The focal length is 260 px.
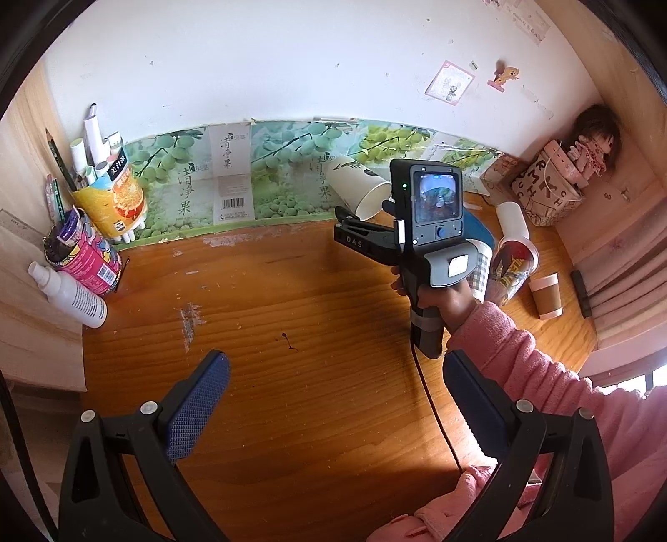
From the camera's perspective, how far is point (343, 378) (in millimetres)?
277

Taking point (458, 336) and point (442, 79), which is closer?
point (458, 336)

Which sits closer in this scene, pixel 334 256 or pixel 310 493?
pixel 310 493

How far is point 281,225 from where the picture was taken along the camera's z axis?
0.340 m

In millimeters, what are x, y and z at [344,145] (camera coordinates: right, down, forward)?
(18, -214, 368)

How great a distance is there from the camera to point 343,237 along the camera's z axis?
0.921 feet

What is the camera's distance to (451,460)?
0.256m

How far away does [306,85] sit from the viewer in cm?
25.5

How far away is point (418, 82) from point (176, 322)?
454 millimetres

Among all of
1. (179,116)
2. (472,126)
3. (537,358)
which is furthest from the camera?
(472,126)

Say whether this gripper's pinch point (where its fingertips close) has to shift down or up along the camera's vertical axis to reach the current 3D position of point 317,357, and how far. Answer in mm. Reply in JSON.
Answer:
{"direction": "down", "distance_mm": 54}

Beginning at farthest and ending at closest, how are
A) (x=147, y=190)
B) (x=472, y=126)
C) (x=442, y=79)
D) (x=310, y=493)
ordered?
(x=472, y=126) → (x=147, y=190) → (x=442, y=79) → (x=310, y=493)

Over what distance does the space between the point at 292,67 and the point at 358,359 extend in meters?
0.361

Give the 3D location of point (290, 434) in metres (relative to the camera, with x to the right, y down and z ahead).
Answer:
(-0.047, 0.166, 0.237)

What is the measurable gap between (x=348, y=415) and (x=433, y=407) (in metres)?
0.116

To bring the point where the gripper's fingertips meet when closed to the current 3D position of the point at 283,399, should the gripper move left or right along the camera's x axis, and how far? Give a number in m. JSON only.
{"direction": "left", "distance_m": 0.054}

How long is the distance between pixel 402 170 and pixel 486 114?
33.2 centimetres

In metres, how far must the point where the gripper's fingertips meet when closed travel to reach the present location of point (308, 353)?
0.159

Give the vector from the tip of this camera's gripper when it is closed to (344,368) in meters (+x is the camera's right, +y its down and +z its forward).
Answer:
(0.013, 0.067, 0.152)

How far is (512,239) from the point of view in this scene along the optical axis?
1.209ft

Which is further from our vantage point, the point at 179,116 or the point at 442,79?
the point at 442,79

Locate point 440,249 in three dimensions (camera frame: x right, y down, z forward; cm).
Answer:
(10.4, -3.0, 23.4)

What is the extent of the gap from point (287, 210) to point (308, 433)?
0.954 feet

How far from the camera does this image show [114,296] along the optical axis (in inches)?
9.48

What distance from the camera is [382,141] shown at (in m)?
0.379

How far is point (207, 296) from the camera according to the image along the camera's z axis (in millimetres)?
277

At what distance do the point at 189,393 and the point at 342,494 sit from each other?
25.6 cm
